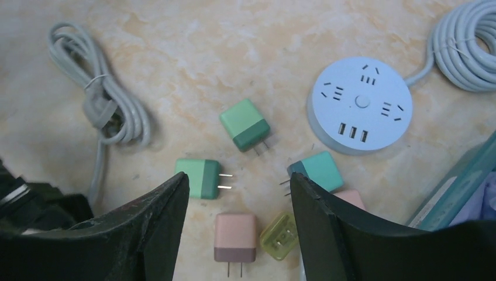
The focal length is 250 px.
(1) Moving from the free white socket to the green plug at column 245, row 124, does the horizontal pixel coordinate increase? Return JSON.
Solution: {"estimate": "no"}
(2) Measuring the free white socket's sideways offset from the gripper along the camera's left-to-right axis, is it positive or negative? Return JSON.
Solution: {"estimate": "positive"}
